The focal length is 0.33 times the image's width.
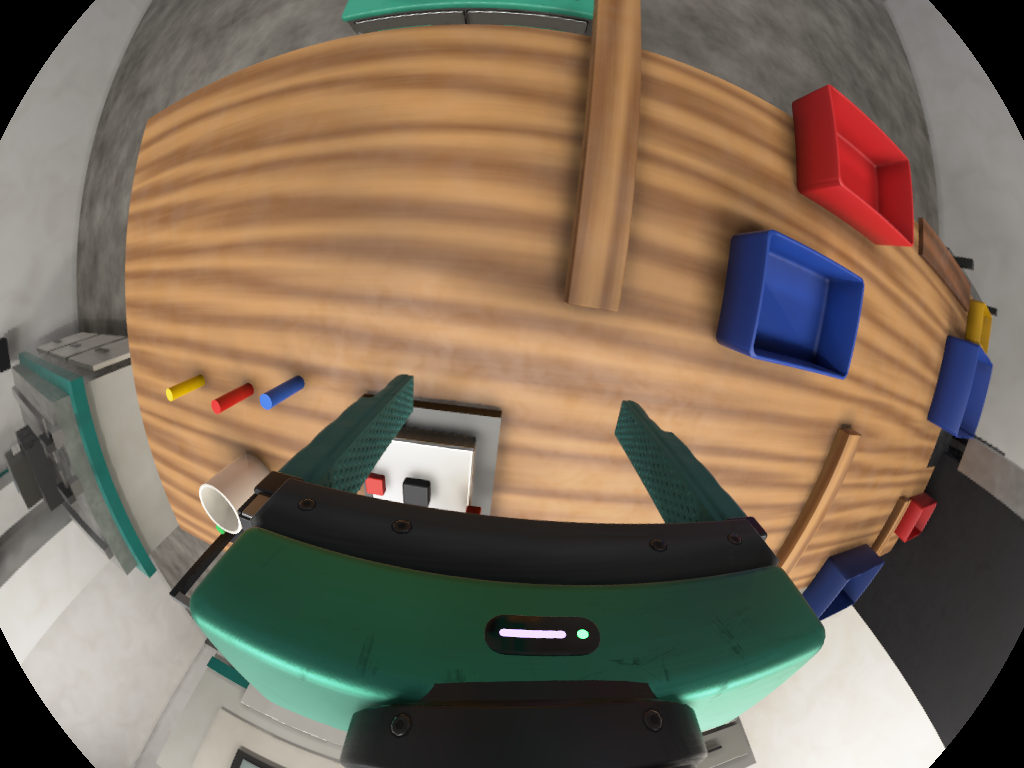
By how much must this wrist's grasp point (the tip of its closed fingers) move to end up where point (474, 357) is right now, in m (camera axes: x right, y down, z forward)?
(-0.042, -0.041, 0.140)

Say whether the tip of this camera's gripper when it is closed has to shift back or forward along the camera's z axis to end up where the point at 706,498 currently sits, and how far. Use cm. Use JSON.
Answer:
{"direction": "back", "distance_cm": 10.1}

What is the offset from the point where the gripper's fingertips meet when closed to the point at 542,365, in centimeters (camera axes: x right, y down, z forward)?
(2.8, -3.3, 14.2)

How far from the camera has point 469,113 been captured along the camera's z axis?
0.885ft

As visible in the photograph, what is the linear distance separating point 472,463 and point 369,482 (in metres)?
0.112

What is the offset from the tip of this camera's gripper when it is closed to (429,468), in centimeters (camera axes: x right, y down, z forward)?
(-8.6, 7.1, 12.1)

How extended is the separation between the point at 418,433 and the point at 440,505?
0.082m

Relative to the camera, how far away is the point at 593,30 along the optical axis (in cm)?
22.1

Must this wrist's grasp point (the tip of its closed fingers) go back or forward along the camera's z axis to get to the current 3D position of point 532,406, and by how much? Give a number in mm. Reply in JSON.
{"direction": "forward", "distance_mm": 156}

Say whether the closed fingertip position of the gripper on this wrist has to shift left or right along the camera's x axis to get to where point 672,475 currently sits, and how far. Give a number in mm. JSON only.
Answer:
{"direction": "right", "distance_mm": 65}

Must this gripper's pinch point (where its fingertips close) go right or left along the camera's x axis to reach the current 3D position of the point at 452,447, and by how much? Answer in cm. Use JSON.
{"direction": "left", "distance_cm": 6.1}

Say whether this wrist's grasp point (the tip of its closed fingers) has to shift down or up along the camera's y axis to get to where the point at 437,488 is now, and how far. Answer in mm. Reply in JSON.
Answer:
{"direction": "down", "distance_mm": 94}

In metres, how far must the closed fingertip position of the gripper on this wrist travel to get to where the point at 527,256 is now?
0.176

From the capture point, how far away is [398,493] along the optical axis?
0.339m

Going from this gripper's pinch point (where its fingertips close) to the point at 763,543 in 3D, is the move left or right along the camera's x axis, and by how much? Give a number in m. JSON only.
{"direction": "right", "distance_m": 0.064}

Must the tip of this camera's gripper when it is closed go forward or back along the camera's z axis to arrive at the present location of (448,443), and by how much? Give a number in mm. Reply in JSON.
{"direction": "forward", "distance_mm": 118}

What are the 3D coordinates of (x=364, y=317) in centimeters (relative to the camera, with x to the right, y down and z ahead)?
(-15.6, -7.1, 33.5)

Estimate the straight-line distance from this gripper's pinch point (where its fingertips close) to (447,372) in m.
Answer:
0.163

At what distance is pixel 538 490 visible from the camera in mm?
397

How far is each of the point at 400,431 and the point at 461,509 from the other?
0.105 metres
